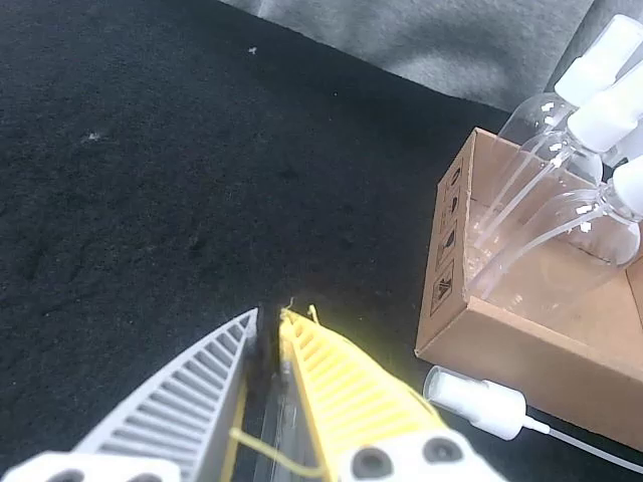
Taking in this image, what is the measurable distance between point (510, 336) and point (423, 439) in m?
0.144

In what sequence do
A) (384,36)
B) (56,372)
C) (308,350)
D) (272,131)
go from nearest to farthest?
1. (308,350)
2. (56,372)
3. (272,131)
4. (384,36)

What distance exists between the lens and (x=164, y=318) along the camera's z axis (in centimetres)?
21.6

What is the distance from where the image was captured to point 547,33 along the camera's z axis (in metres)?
0.521

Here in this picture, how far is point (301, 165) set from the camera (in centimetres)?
32.0

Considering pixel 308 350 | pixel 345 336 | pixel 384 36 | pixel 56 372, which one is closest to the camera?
pixel 308 350

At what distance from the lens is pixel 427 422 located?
88mm

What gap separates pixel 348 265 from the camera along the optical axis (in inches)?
10.64

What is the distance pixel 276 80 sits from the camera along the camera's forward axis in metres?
0.385

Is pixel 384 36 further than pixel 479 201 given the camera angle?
Yes

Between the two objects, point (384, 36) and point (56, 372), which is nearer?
point (56, 372)

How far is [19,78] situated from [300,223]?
20.3cm

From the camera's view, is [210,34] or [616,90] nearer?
[616,90]

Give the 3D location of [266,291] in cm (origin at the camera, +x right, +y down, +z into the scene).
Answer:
(-2.4, 3.0, 24.2)

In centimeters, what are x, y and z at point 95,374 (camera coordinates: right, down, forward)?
(-9.0, 5.8, 19.2)

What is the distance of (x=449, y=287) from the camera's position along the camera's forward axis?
227mm

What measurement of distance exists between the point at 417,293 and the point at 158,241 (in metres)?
0.150

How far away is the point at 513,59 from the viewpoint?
0.541 metres

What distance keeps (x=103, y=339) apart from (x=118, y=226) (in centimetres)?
6.6

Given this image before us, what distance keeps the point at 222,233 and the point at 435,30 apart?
41.6cm

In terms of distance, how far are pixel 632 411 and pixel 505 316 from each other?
8.4 cm

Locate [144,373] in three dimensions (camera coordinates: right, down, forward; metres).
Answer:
(-0.072, 0.059, 0.198)

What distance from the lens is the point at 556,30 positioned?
518 millimetres
